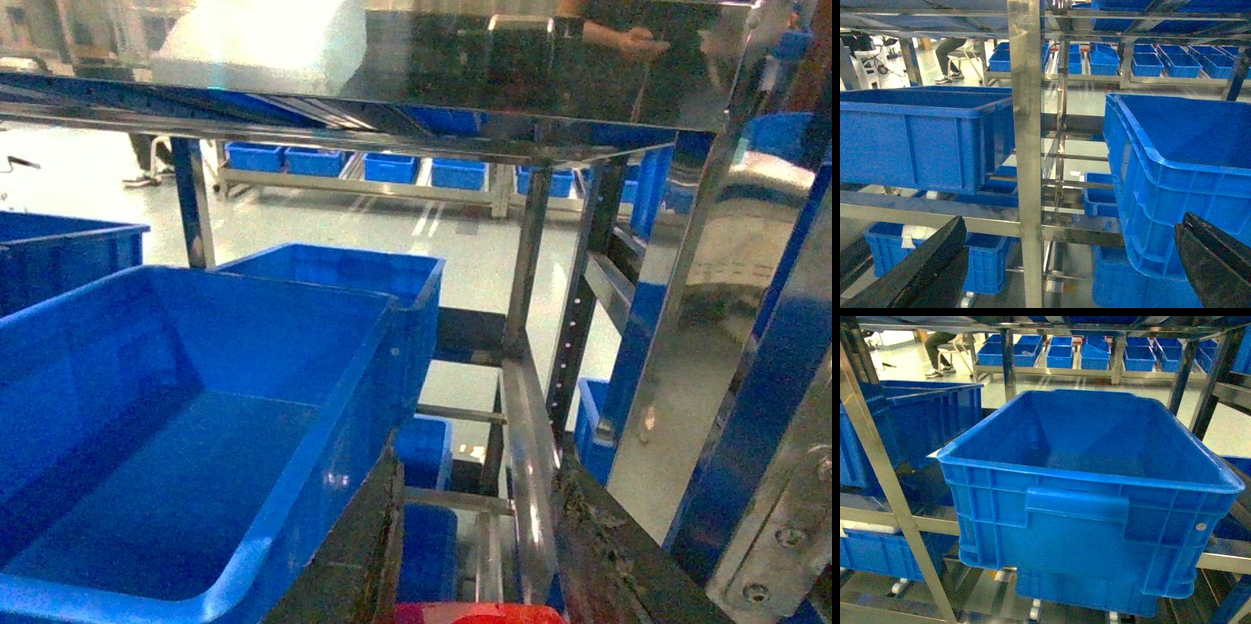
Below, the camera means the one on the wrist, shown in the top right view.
<question>Measure the straight-line distance from the spot at pixel (x=934, y=146) to the shelf near (x=1029, y=161). Measure in cm.</question>
<answer>21.8 centimeters.</answer>
<question>Need depth of the spot at pixel (x=1108, y=100) from the camera. Measure in cm.</question>
<answer>68.6 centimeters.</answer>
<question>camera to the shelf near (x=1029, y=161) distance pls
Measure in cm.</question>
<answer>38.8 centimeters.</answer>
